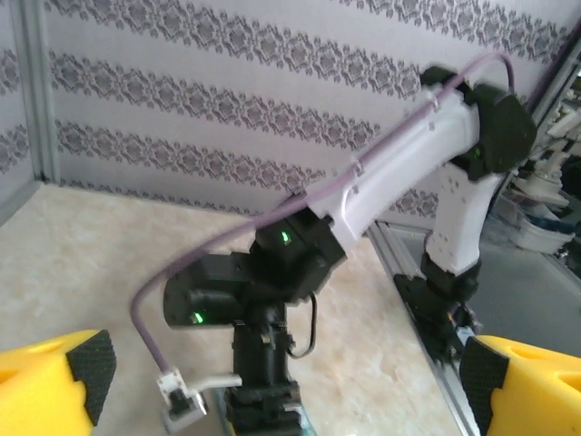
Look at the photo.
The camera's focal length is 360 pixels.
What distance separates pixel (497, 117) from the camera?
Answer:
33.7 centimetres
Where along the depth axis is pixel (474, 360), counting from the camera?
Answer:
8.8 centimetres
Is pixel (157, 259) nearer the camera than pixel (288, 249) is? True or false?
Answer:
false
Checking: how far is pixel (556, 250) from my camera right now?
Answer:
101.3 centimetres
